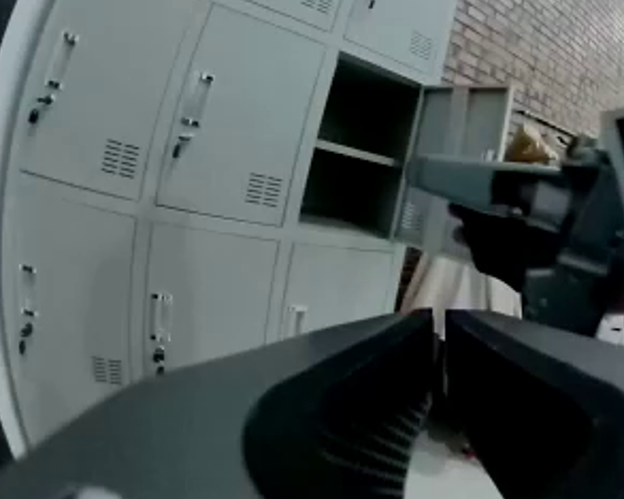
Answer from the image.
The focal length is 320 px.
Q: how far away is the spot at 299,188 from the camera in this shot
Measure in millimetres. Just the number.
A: 742
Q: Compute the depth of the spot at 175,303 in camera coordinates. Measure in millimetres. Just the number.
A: 748
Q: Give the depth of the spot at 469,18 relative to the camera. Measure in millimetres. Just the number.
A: 1107
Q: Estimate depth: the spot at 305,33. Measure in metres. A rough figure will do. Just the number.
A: 0.64
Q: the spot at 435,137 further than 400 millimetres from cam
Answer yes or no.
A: Yes
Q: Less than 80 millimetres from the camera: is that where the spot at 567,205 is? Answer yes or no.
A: No
